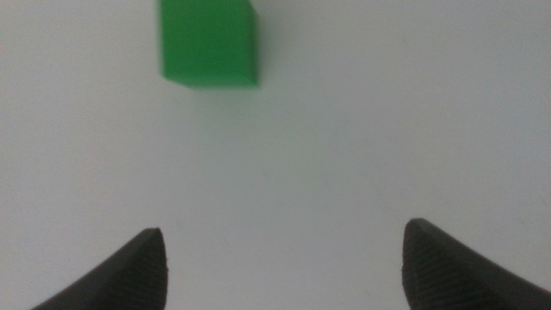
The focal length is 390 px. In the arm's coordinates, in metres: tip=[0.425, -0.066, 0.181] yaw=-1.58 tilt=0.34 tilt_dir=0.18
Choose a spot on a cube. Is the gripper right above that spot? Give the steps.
Cube: at (208, 41)
Going straight down, the gripper lands at: (297, 193)
Error right in the picture ≈ -0.043 m
Error up in the picture ≈ 0.090 m
Picture right, in the arm's axes = (cos(yaw), sin(yaw)) = (cos(-1.58), sin(-1.58)) = (-0.009, -1.000)
Picture up, in the arm's axes = (-sin(yaw), cos(yaw)) = (1.000, -0.009)
Move = error right · picture right + error up · picture up = -0.043 · (-0.009, -1.000) + 0.090 · (1.000, -0.009) = (0.090, 0.042) m
New position = tip + move = (0.425, -0.066) + (0.090, 0.042) = (0.515, -0.024) m
Length of the move = √(0.090² + 0.042²) = 0.099 m
Lined up (within 0.02 m)? 0.099 ≥ 0.02, so no
